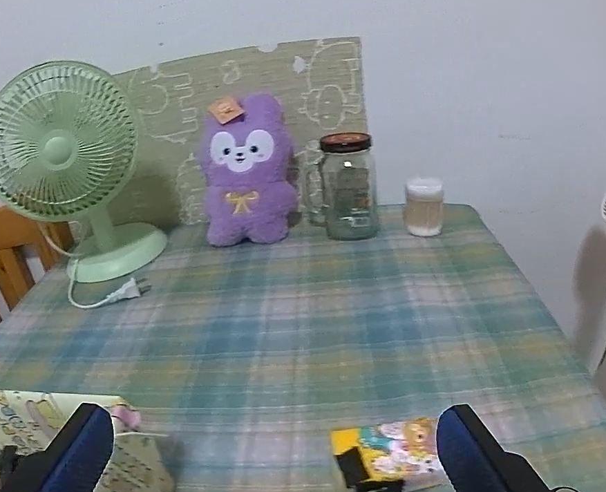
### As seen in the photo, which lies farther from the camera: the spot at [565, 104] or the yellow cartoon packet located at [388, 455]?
the spot at [565, 104]

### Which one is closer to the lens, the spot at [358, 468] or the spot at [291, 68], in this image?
the spot at [358, 468]

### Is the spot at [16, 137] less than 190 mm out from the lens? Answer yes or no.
no

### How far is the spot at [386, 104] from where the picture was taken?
632 mm

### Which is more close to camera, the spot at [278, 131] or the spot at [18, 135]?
the spot at [18, 135]

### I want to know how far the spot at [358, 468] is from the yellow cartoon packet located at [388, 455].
24 mm

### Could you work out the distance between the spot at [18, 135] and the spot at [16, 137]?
4 mm

